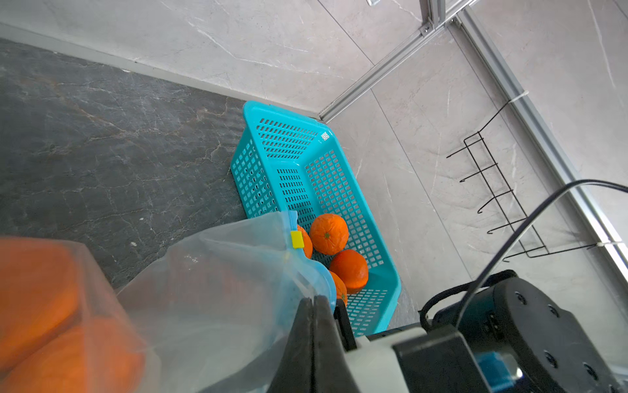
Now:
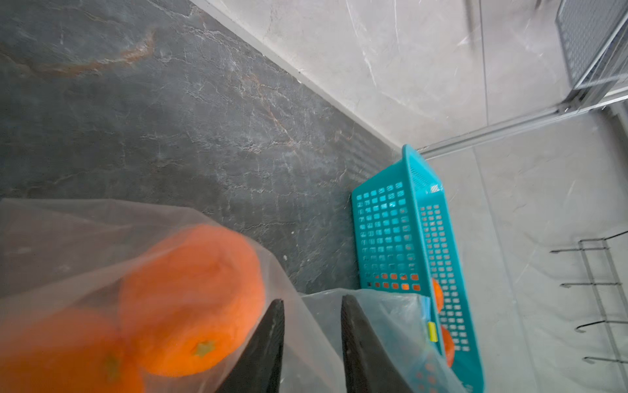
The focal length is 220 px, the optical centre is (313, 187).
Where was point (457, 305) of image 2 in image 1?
[366, 229]
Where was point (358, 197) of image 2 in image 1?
[233, 166]
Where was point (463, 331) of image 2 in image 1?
[376, 249]
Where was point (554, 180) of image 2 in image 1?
[436, 96]
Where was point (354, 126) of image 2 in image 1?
[227, 101]
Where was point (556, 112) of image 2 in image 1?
[420, 35]
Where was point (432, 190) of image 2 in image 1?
[323, 138]
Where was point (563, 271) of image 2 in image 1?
[459, 170]
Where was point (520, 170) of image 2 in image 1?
[410, 96]
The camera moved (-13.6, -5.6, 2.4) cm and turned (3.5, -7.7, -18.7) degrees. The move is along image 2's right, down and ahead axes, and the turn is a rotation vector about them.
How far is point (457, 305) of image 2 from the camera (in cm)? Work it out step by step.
In image 1: (366, 229)
Lens distortion: small, but non-square pixels can throw off triangulation
Depth ~ 41.5 cm
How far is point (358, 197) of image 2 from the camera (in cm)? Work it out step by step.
In image 1: (233, 166)
Lens distortion: small
With the camera's turn undone = (233, 166) rotated by (-3.5, 7.7, 18.7) degrees = (273, 161)
Parallax in x = 273 - 358 = -85 px
Pixels from centre = 273 - 313 = -40 px
Depth = (focal length * move right - pixels from centre * move ahead) / parallax = (220 * (-13.6) - (-40) * 2.4) / (-85) = (-2992 - (-96)) / (-85) = -2896 / (-85) = 34.1 cm
